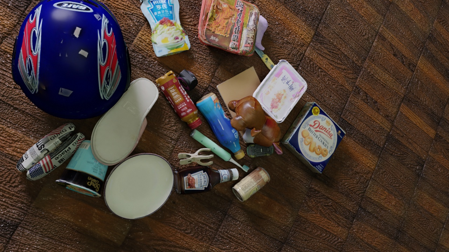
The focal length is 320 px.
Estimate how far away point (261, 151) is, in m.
1.020
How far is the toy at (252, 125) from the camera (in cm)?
97.7
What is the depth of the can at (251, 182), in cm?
101.4
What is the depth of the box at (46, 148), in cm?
80.0
